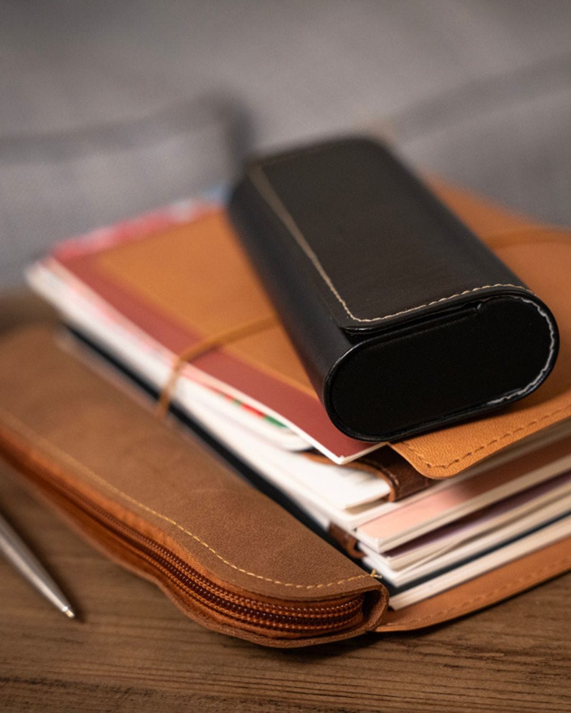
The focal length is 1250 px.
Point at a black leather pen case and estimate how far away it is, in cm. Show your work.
Location: (387, 291)
Endpoints: (255, 160), (501, 405)
Size in pixels = √((501 - 255)² + (405 - 160)²) = 347 px
True size ≈ 9.8 cm
Distance = focal length × true size / size in pixels = 1250 × 9.8 / 347 = 35.3 cm
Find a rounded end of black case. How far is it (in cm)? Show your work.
Location: (444, 367)
Endpoints: (328, 410), (555, 326)
Size in pixels = √((555 - 328)² + (410 - 326)²) = 242 px
True size ≈ 6.6 cm
Distance = focal length × true size / size in pixels = 1250 × 6.6 / 242 = 34.1 cm
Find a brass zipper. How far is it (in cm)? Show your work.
Location: (208, 589)
Endpoints: (19, 466), (353, 626)
Size in pixels = √((353 - 19)² + (626 - 466)²) = 370 px
True size ≈ 10.2 cm
Distance = focal length × true size / size in pixels = 1250 × 10.2 / 370 = 34.5 cm
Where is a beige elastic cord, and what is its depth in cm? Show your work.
Location: (203, 350)
Endpoints: (155, 409), (274, 315)
Size in pixels = √((274 - 155)² + (409 - 315)²) = 152 px
True size ≈ 5.1 cm
Distance = focal length × true size / size in pixels = 1250 × 5.1 / 152 = 41.9 cm
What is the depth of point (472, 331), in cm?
34.0
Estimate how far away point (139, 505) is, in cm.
37.5
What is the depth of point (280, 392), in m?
0.385
